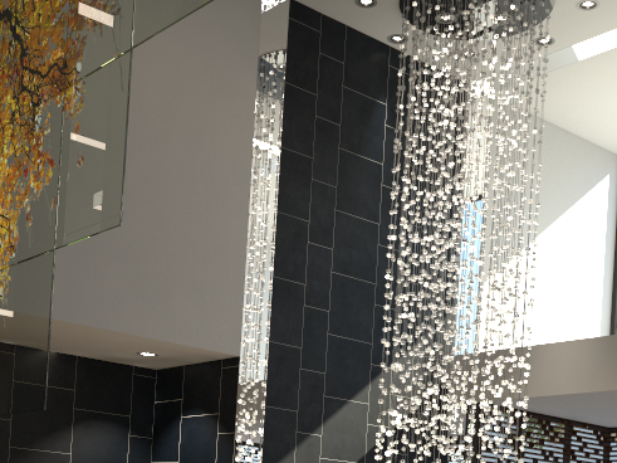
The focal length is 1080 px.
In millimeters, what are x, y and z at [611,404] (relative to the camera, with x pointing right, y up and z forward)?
(2951, -1642, 10551)

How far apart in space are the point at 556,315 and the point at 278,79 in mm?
4198

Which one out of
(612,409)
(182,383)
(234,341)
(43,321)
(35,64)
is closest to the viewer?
(43,321)

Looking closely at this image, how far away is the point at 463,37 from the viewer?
976cm

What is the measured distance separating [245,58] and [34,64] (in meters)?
5.54

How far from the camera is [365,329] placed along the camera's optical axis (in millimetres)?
10159

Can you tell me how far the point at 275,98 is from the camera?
9922mm

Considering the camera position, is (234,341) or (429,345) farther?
(429,345)

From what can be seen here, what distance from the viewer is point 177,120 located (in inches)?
362

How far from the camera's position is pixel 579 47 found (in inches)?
424

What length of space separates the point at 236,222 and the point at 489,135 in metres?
2.18

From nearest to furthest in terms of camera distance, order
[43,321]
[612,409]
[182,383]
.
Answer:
[43,321] → [182,383] → [612,409]

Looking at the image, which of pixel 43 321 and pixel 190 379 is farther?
pixel 190 379

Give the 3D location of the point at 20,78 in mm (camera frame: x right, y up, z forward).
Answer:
(-1091, 552, 4403)

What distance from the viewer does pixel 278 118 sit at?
991cm

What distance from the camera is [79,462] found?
941 cm

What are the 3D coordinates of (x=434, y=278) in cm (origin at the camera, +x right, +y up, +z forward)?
(114, -43, 1008)

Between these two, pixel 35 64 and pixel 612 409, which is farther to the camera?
pixel 612 409

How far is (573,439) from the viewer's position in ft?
38.6

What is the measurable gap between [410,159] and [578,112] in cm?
229

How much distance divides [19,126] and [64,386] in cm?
551

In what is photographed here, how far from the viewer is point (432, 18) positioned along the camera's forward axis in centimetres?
1041

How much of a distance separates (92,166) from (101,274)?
15.6 ft
